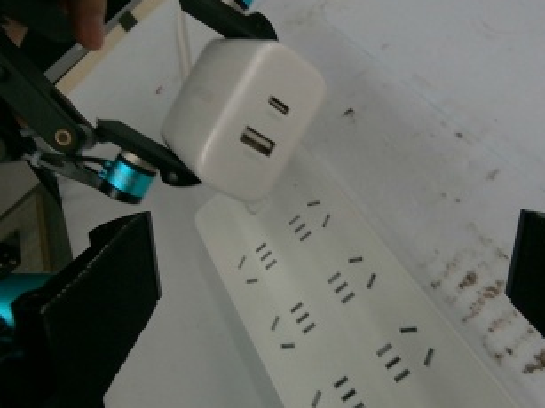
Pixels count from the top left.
The depth of the spot at pixel x=190, y=165 is 4.6 inches.
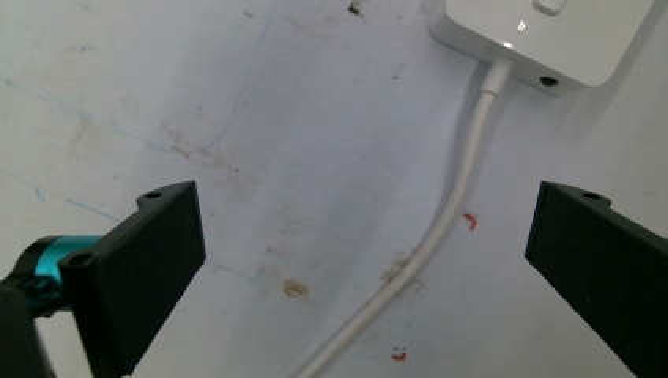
The depth of the spot at pixel x=471, y=158 is 7.3 inches.
